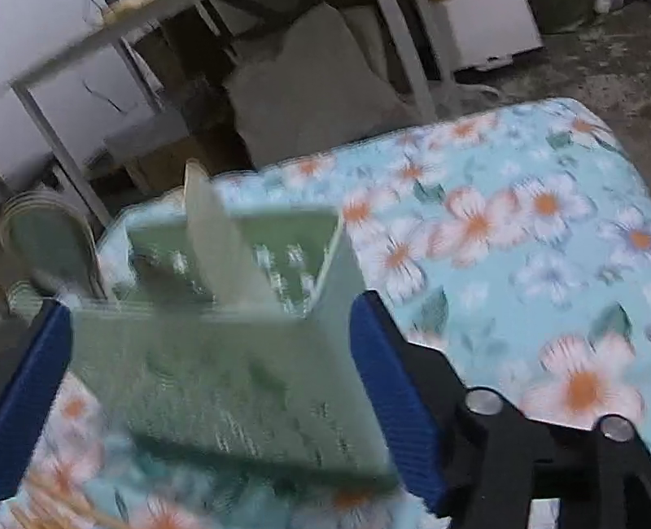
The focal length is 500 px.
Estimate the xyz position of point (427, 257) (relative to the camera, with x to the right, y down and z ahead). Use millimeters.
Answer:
(69, -3, 332)

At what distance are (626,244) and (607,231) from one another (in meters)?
0.018

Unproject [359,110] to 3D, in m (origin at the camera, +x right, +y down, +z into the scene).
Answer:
(0.118, -0.483, 1.549)

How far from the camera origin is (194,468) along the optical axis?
0.277 meters

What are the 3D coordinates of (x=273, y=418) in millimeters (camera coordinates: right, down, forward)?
(-21, 69, 215)

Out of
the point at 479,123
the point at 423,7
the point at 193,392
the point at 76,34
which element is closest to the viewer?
the point at 193,392

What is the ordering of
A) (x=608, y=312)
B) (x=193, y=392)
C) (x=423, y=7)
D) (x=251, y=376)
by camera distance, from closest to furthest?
1. (x=251, y=376)
2. (x=193, y=392)
3. (x=608, y=312)
4. (x=423, y=7)

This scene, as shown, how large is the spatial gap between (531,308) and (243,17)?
2058 mm

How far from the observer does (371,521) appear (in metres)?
0.224

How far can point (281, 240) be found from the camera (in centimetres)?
22.0

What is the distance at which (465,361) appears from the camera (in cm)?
27.1

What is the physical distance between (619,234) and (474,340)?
0.120 meters

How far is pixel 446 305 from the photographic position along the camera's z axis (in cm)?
30.1

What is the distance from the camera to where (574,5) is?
5.153ft

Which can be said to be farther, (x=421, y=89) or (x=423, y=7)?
(x=423, y=7)

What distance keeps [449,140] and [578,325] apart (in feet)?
0.740

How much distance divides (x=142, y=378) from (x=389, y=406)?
16.6cm

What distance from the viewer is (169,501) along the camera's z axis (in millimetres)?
259

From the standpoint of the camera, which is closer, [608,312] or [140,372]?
[140,372]

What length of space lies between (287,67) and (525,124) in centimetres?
121.1

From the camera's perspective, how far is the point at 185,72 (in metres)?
1.875

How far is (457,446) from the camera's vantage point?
8.3 cm

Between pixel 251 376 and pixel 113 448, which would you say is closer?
pixel 251 376
